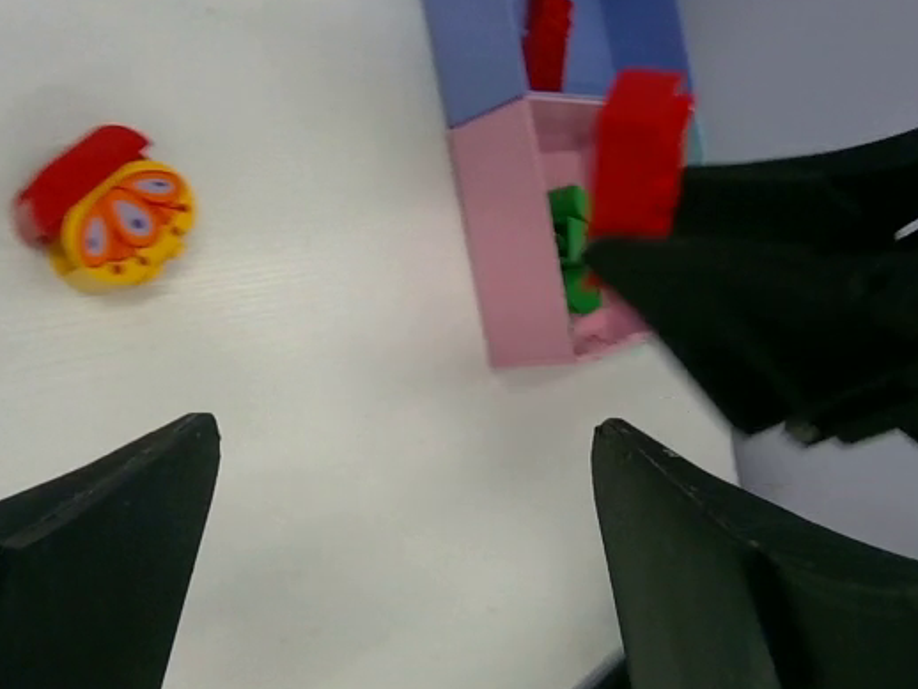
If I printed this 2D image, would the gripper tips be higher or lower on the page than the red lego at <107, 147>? The gripper tips are lower in the 2D image.
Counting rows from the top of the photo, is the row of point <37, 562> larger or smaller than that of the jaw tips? The row number is larger for point <37, 562>.
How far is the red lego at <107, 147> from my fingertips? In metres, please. About 0.216 m straight-line.
